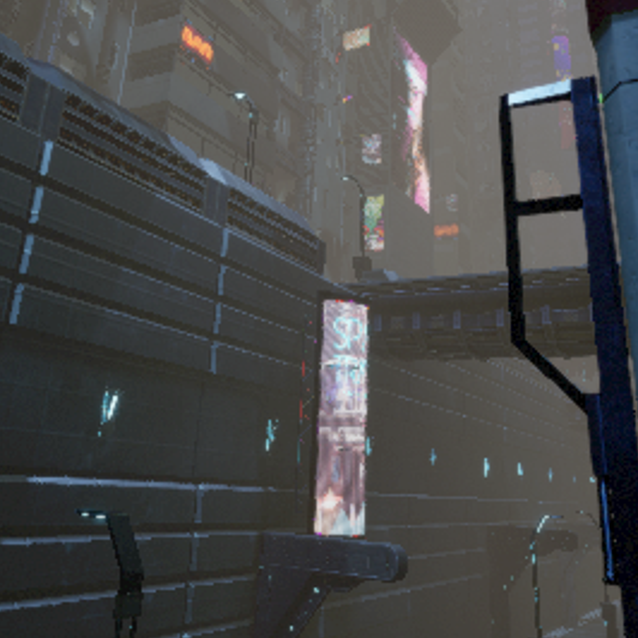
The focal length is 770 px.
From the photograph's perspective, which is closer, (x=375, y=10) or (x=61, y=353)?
(x=61, y=353)

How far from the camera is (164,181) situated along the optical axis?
18016mm

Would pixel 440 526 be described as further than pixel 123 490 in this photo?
Yes

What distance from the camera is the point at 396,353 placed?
86.6 feet

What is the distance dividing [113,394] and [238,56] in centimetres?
2676

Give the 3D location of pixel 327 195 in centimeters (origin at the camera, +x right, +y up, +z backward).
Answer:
(54, 865, -5207)

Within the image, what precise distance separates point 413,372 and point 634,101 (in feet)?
85.0

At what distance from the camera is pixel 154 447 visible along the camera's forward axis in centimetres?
1733

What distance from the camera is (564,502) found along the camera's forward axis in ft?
161

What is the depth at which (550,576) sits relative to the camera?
44267 mm

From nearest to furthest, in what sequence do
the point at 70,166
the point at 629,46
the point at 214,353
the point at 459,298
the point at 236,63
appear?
1. the point at 629,46
2. the point at 70,166
3. the point at 214,353
4. the point at 459,298
5. the point at 236,63

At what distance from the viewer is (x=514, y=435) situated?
40878 millimetres

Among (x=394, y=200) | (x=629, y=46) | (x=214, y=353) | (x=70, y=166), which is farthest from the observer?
(x=394, y=200)

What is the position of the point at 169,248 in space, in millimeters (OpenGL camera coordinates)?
(-3427, 1693, -17462)

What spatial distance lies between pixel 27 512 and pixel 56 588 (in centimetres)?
159

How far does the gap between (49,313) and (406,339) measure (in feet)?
44.0

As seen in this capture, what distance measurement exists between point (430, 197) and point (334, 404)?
4412cm

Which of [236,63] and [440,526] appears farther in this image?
[236,63]

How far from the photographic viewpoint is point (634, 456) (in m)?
4.79

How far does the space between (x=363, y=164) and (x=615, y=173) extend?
182ft

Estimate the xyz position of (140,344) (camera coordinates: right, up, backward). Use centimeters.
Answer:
(-379, -40, -1662)

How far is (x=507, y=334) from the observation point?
77.7ft

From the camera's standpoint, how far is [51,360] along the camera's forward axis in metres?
14.8
